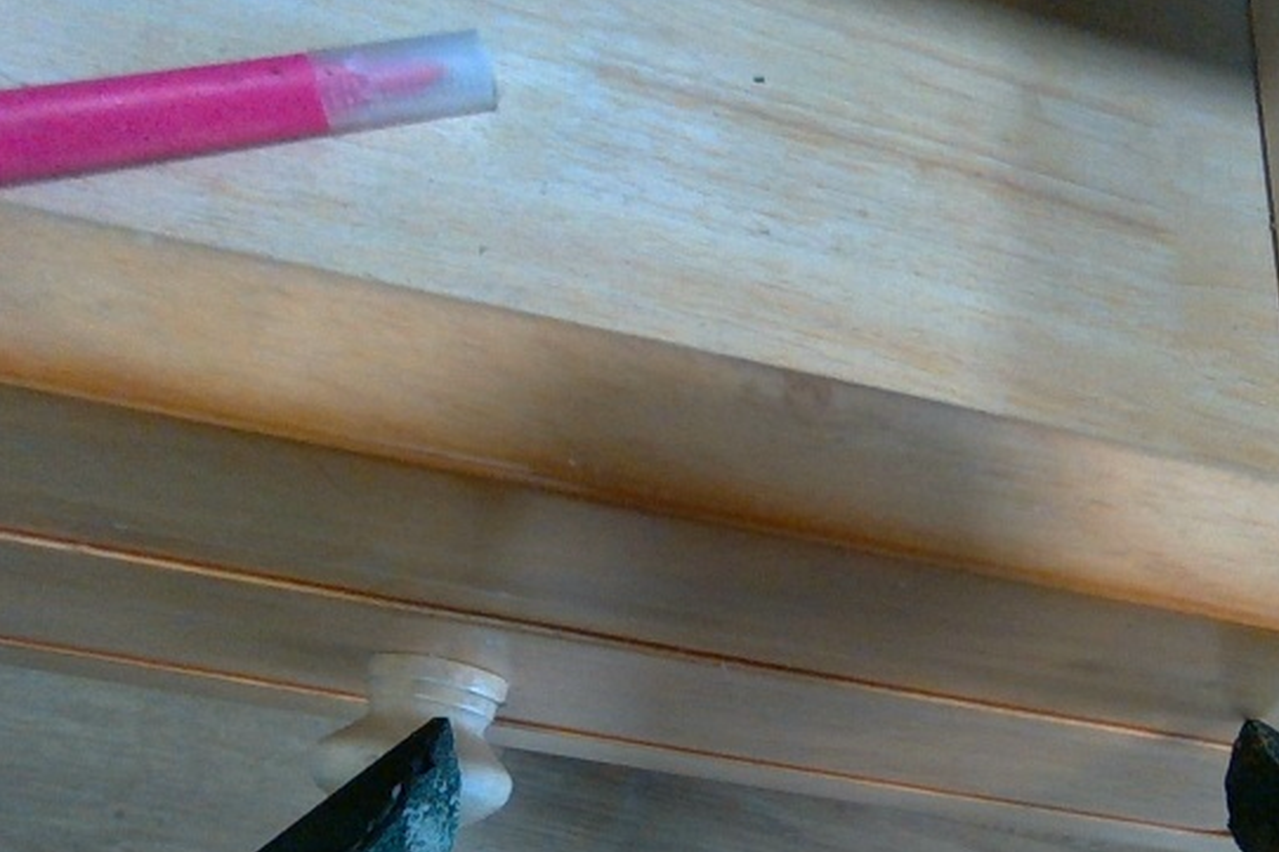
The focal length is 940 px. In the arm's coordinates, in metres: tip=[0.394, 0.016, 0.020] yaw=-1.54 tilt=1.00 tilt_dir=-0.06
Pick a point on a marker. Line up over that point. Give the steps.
Marker: at (220, 112)
Where the gripper would land: (825, 741)
Error right in the picture ~ -0.106 m
Error up in the picture ~ 0.124 m
Picture right, in the arm's axes = (cos(yaw), sin(yaw)) = (cos(-1.54), sin(-1.54)) = (0.031, -1.000)
Picture up, in the arm's axes = (-sin(yaw), cos(yaw)) = (1.000, 0.031)
Move = error right * picture right + error up * picture up = -0.106 * (0.031, -1.000) + 0.124 * (1.000, 0.031) = (0.121, 0.110) m
Goal = tip + move = (0.394, 0.016) + (0.121, 0.110) = (0.515, 0.126) m
Distance to move = sqrt(0.121**2 + 0.110**2) = 0.164 m
Lined up already (within 0.02 m)? 0.164 >= 0.02, so no
